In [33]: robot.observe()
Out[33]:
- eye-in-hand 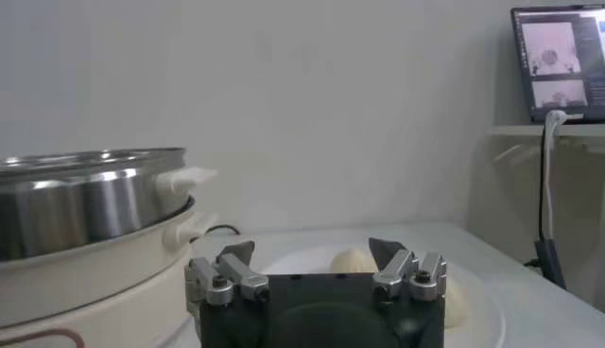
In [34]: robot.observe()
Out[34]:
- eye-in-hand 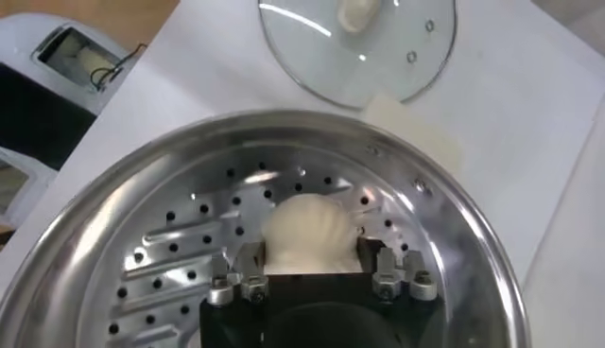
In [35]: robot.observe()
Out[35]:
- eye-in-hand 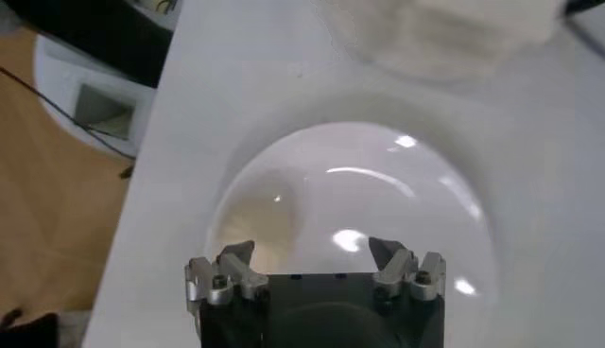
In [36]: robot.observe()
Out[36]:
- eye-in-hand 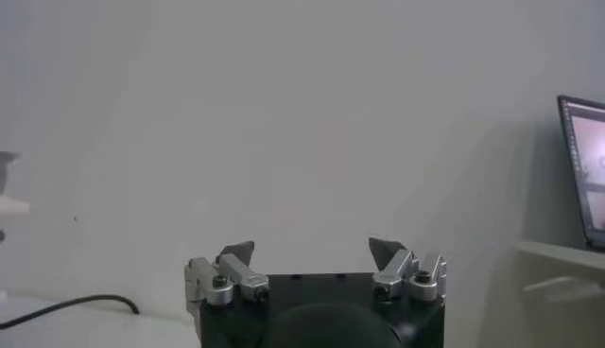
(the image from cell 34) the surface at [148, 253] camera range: 24.6 centimetres
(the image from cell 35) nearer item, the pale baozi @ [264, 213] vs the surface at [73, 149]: The pale baozi @ [264, 213]
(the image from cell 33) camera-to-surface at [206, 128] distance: 68.3 centimetres
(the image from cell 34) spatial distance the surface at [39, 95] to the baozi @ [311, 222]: 79.7 centimetres
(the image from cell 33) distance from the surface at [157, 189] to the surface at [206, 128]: 37.9 centimetres
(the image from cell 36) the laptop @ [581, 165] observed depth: 46.6 centimetres
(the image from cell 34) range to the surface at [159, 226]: 25.4 centimetres
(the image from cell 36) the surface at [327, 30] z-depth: 51.1 centimetres
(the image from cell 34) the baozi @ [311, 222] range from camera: 23.0 centimetres
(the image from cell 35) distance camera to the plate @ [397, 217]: 35.8 centimetres
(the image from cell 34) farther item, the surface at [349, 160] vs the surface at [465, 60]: The surface at [465, 60]
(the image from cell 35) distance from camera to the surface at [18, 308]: 106.5 centimetres
